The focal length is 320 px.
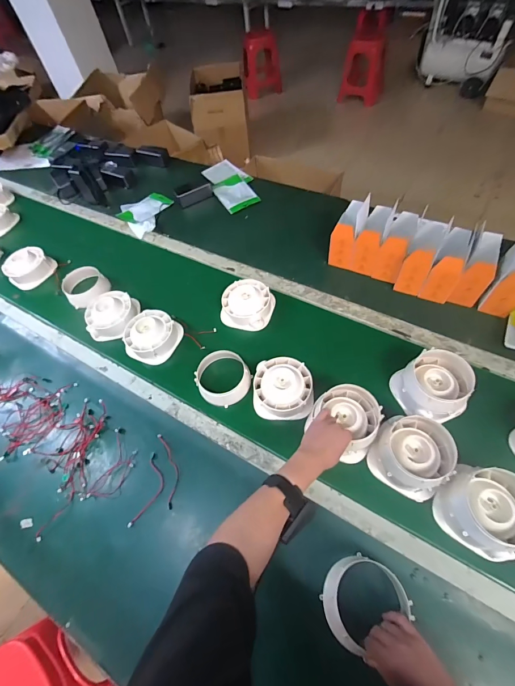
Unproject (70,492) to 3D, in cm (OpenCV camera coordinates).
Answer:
(-39.1, 31.2, 66.4)

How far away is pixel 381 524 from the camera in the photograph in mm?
581

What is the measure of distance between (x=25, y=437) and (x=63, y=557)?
0.291 meters

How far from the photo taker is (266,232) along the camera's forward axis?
1.002 m

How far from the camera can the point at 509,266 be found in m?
0.681

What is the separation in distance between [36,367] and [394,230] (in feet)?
3.288

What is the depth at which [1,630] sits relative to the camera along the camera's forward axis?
1136 millimetres

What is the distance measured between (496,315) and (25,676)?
139.8cm

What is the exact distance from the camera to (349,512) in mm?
599

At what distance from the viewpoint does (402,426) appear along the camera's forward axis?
63.5 centimetres

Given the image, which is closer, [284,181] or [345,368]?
[345,368]

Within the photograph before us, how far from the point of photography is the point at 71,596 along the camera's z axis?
1.864ft

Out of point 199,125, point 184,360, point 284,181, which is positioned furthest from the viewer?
point 199,125

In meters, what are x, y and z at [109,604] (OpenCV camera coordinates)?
(-0.258, 0.458, 0.557)

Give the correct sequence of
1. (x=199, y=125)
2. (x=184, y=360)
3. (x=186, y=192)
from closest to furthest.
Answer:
(x=184, y=360)
(x=186, y=192)
(x=199, y=125)

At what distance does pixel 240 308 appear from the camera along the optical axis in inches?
32.56

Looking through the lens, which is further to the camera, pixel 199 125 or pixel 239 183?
pixel 199 125

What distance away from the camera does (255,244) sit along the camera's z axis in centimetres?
98.6

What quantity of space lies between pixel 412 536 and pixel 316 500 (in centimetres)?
17.4

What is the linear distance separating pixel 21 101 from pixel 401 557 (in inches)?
80.99

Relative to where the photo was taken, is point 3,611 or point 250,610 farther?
point 3,611

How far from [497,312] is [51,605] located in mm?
1094

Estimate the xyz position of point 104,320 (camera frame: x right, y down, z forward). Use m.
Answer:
(-0.405, -0.059, 0.845)
